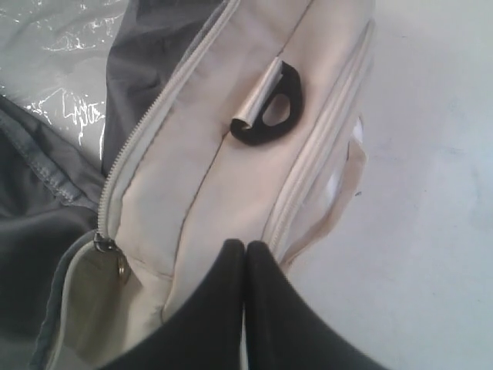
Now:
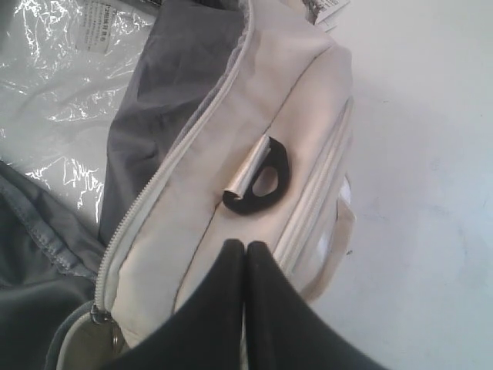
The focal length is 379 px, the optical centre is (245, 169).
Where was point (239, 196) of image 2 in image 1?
[249, 125]
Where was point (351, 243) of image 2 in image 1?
[361, 184]
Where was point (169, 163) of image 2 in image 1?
[172, 86]
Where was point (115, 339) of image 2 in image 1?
[122, 269]
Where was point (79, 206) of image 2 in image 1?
[81, 140]
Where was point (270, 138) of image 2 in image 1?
[283, 62]
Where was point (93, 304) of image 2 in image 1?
[96, 233]
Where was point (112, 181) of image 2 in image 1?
[112, 112]
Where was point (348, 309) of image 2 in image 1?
[355, 249]
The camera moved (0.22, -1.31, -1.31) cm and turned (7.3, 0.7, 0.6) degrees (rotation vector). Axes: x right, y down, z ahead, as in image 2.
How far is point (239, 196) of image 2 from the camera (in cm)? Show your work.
In image 1: (249, 125)
Lens distortion: small
With the camera's turn undone = (249, 125) rotated by (-7.3, -0.7, -0.6) degrees = (244, 173)
Disparity in y = 173 - 196 = -23 px
Pixels from centre = 173 - 169 = 4 px
Depth = (focal length · move down - pixels from centre · move ahead) / disparity = (379 · (-1.31) - 4 · (-1.31)) / (-23) = (-496.49 - (-5.24)) / (-23) = -491.25 / (-23) = 21.4 cm
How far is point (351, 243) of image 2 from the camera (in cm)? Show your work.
In image 1: (361, 184)
Lens distortion: small
With the camera's turn undone = (361, 184) rotated by (-7.3, -0.7, -0.6) degrees = (358, 232)
Disparity in y = 232 - 243 = -11 px
Pixels from centre = 232 - 169 = 63 px
Depth = (focal length · move down - pixels from centre · move ahead) / disparity = (379 · (-1.31) - 63 · (-1.31)) / (-11) = (-496.49 - (-82.53)) / (-11) = -413.96 / (-11) = 37.6 cm
